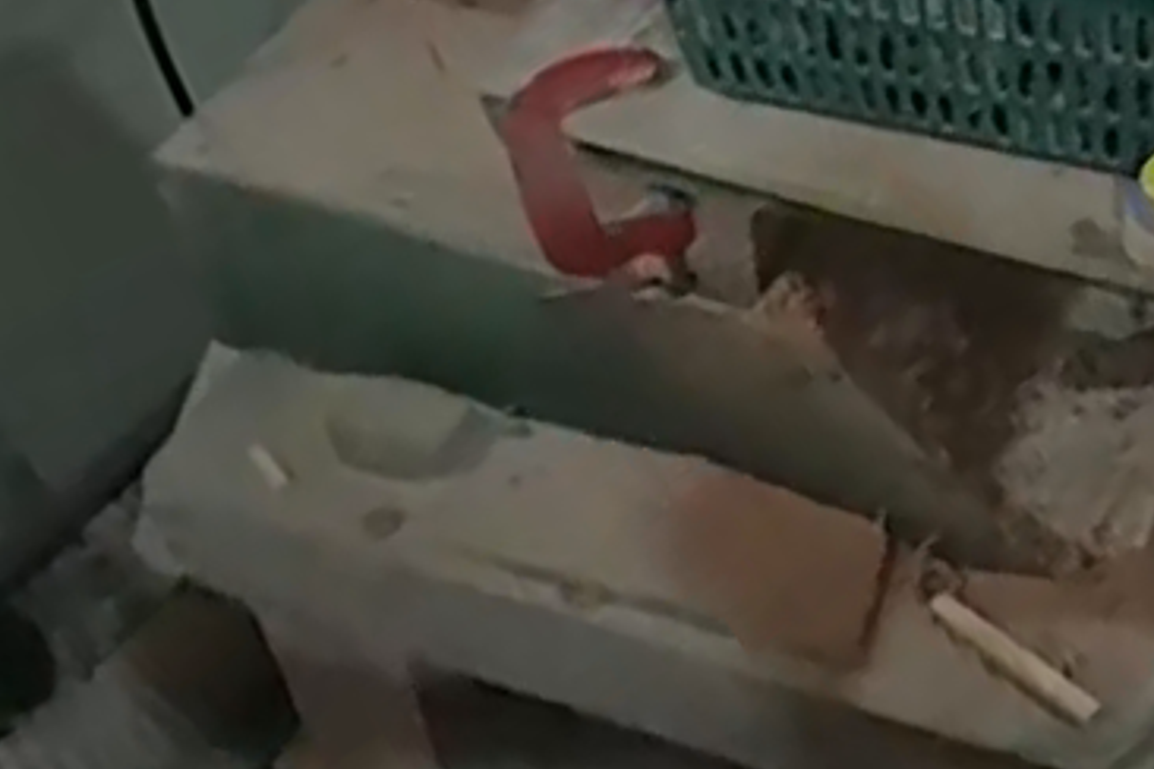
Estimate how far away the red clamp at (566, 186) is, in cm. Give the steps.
Opposite edges: (598, 47), (598, 283)
Actual size: about 7.0 cm
Apparent size = 283 - 47 = 236 px
Focal length: about 1790 px
Distance from the camera = focal length * actual size / apparent size = 1790 * 7.0 / 236 = 53.1 cm
